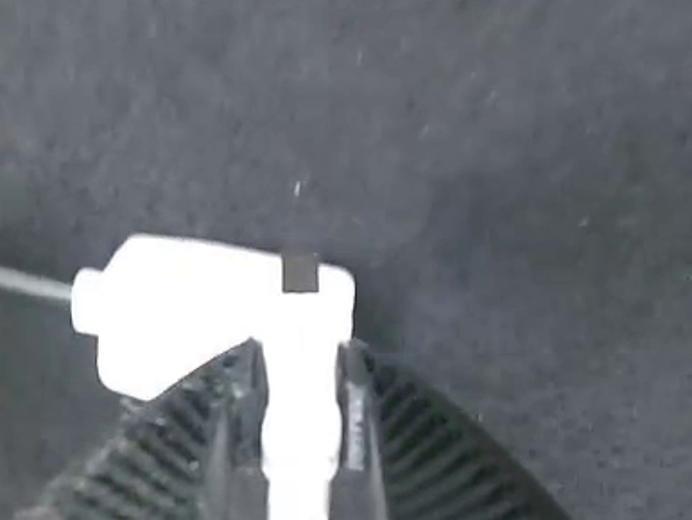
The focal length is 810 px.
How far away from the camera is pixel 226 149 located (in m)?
0.160

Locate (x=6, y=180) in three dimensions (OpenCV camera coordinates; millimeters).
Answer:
(-69, -16, 165)

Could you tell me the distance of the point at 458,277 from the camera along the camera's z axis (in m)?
0.170

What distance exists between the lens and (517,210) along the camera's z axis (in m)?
0.163

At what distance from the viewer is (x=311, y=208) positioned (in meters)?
0.165

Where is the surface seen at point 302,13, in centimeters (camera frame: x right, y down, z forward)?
(-0.8, -4.5, 14.7)

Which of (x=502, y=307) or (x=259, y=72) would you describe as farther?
(x=502, y=307)

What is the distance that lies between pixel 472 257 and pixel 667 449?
2.64 inches

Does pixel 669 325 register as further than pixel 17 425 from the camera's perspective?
No

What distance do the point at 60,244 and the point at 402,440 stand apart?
95 mm

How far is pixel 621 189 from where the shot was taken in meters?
0.159

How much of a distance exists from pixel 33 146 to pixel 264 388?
3.03 inches

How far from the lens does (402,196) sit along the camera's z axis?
162mm

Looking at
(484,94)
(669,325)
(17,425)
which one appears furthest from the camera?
(17,425)

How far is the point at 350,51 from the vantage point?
0.491ft

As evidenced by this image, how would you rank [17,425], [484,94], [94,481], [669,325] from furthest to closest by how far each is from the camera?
1. [17,425]
2. [669,325]
3. [484,94]
4. [94,481]

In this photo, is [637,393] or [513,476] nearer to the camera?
[513,476]

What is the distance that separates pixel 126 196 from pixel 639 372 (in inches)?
4.54

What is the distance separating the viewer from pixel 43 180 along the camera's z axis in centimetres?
16.5

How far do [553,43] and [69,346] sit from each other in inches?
4.75

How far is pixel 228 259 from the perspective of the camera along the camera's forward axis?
16.4 centimetres

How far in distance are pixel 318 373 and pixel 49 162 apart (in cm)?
7.6

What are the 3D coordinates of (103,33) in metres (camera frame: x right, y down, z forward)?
(-0.045, -0.042, 0.151)
